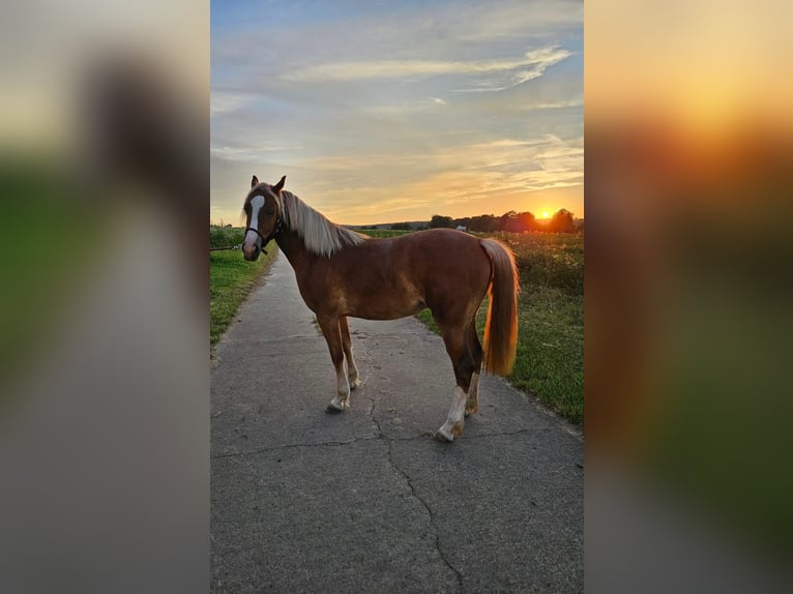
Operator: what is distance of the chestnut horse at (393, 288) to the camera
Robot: 401.1 centimetres
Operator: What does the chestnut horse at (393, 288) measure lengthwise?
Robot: 225.0 centimetres
